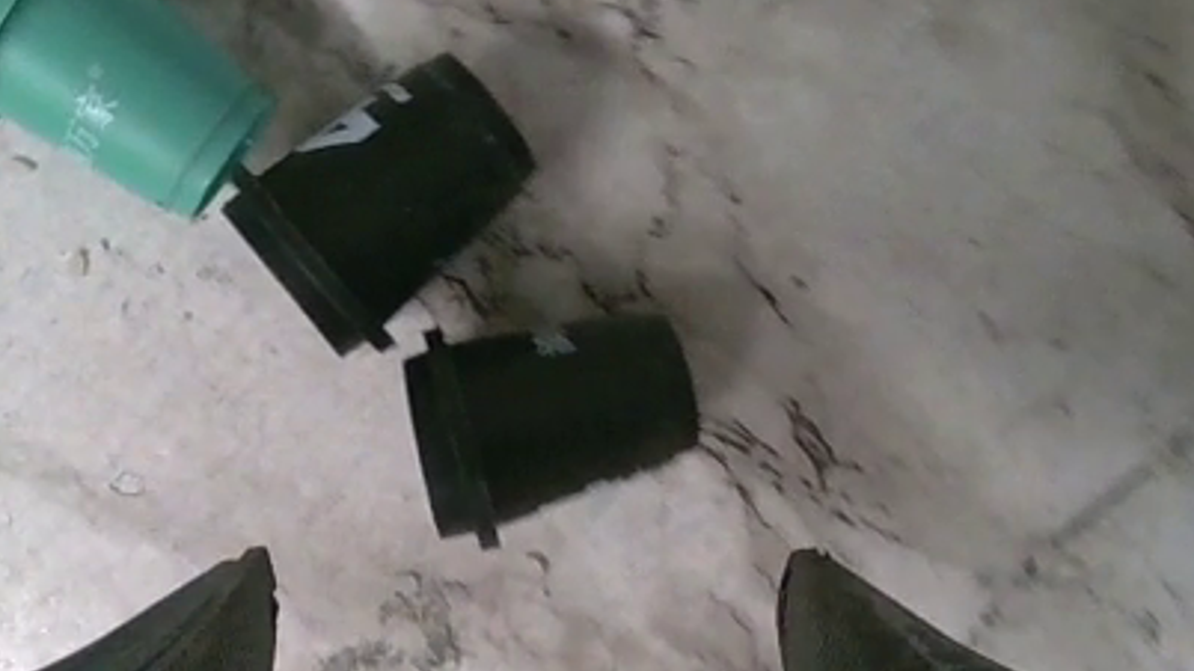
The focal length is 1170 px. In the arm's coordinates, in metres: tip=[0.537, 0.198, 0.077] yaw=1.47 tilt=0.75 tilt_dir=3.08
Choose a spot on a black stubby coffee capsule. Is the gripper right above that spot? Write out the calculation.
Black stubby coffee capsule: at (553, 414)
Where the gripper would land: (518, 535)
Gap right in the image ≈ 0.006 m
Gap up in the image ≈ 0.021 m
Image right, in the arm's axes = (cos(yaw), sin(yaw)) = (cos(1.47), sin(1.47)) = (0.101, 0.995)
Image up, in the arm's axes = (-sin(yaw), cos(yaw)) = (-0.995, 0.101)
Move = gap right × image right + gap up × image up = 0.006 × (0.101, 0.995) + 0.021 × (-0.995, 0.101) = (-0.020, 0.008) m
Goal = tip + move = (0.537, 0.198) + (-0.020, 0.008) = (0.517, 0.206) m
Length of the move = √((-0.020)² + 0.008²) = 0.022 m
Lined up (within 0.02 m)? 0.022 ≥ 0.02, so no
